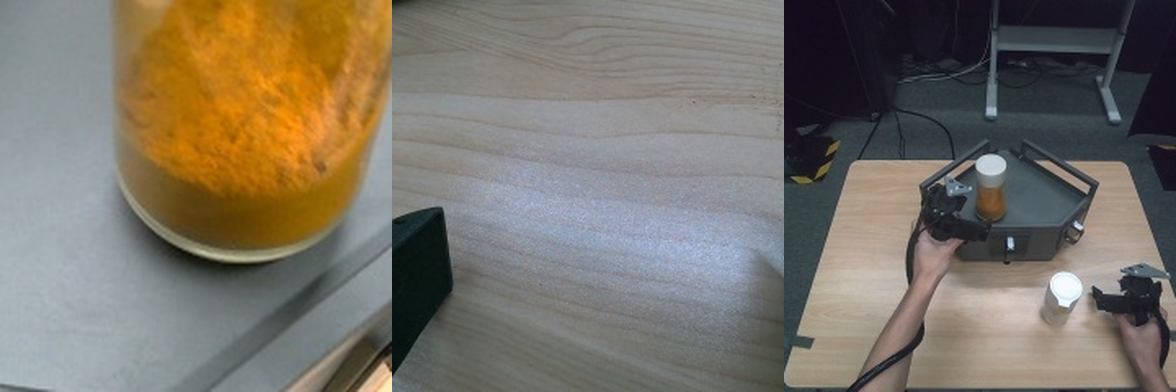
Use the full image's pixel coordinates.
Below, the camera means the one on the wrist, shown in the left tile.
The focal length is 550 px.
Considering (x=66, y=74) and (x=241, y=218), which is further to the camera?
(x=66, y=74)

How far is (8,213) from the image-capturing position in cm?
16.9

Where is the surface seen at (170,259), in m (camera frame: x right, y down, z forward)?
(-0.008, 0.019, 0.162)

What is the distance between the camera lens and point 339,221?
0.16 meters

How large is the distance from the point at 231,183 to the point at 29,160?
3.22 inches

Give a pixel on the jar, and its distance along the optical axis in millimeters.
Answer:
(264, 74), 113 millimeters

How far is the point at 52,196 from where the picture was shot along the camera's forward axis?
0.568 feet

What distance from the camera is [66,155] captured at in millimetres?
182

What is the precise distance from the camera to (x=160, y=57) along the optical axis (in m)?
0.12

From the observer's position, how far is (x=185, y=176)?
0.13 m

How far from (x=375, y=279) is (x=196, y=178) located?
4.9 centimetres

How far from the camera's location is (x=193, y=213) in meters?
0.14

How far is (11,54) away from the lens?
21.0 centimetres

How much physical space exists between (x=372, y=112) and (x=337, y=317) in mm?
49

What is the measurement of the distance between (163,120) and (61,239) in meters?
0.06

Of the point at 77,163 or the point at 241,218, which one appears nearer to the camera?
the point at 241,218

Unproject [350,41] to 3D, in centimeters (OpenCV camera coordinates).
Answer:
(3.1, -3.1, 11.2)

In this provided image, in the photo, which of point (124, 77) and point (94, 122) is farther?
point (94, 122)
